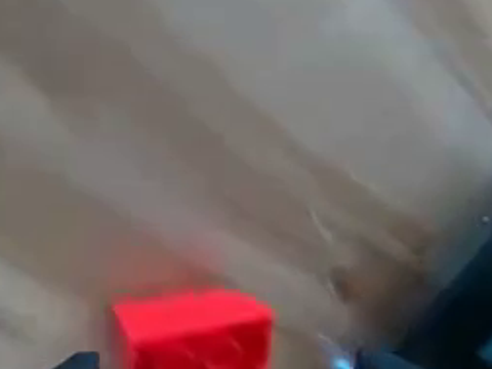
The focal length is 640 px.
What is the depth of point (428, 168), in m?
0.241
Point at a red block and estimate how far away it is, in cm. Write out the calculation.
Pixel: (194, 334)
Edge pixels: (124, 360), (271, 341)
Size in pixels = √((271 − 124)² + (360 − 341)²) = 148 px
True size ≈ 5.0 cm
Depth = focal length × true size / size in pixels = 640 × 5.0 / 148 = 21.6 cm
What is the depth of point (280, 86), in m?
0.202
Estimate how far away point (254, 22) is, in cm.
18.8
